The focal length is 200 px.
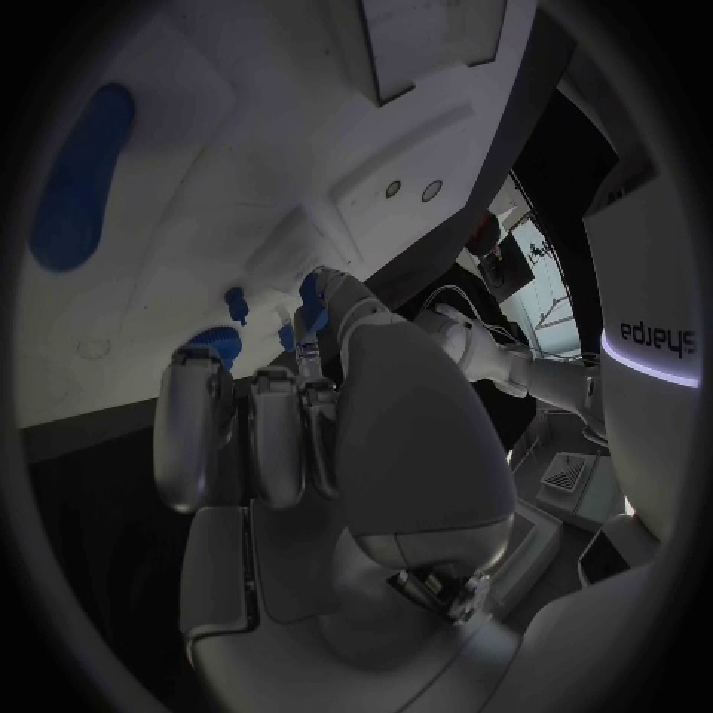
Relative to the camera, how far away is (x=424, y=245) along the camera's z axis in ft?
0.95

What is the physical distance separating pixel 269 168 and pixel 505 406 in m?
1.63

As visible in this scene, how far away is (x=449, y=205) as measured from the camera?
7.82 inches

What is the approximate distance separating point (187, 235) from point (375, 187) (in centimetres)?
11.4

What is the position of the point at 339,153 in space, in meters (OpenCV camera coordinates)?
(-0.007, -0.087, 0.086)

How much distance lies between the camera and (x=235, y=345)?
0.554 ft

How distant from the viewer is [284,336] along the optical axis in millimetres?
233

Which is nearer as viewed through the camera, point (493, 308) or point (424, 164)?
point (424, 164)

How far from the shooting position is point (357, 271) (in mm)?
218

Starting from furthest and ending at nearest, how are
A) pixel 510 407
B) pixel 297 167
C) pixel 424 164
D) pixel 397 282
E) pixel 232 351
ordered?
pixel 510 407
pixel 397 282
pixel 232 351
pixel 424 164
pixel 297 167

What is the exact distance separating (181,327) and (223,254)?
0.201 ft

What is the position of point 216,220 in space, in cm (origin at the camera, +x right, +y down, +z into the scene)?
(-6.8, -5.4, 7.7)

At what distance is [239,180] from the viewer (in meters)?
0.07

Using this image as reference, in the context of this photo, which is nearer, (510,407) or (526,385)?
(526,385)

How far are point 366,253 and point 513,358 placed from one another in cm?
48.3

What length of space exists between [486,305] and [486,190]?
1.36 m

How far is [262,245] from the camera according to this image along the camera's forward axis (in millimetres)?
112

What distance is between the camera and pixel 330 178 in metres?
0.10

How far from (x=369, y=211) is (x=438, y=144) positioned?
0.07 m

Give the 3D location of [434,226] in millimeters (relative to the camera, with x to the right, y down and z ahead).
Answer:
(109, -138, 233)

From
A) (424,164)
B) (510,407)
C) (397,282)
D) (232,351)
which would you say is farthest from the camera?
(510,407)

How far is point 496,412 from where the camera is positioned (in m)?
1.18

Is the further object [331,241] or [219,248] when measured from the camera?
[331,241]
